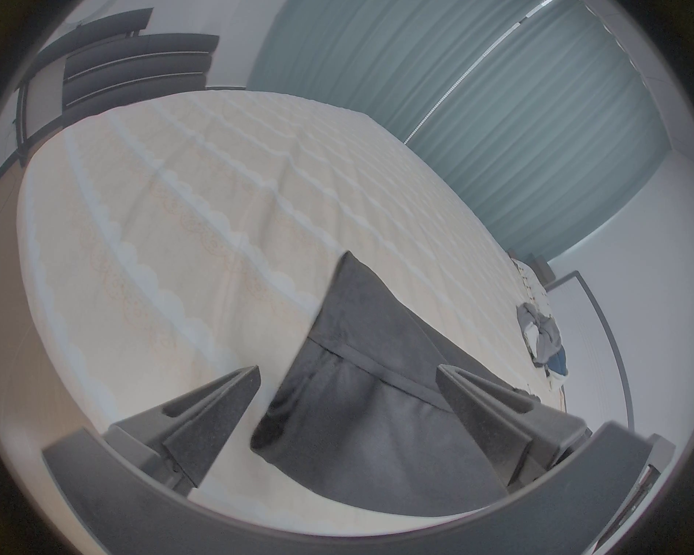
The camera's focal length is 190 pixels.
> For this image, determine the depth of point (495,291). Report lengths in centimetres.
About 48.4 centimetres.
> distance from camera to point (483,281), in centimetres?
About 45.7 centimetres.
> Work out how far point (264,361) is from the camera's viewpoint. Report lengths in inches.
About 4.5 inches.
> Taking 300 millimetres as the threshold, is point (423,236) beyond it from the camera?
Yep.
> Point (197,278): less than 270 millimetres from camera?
Yep.
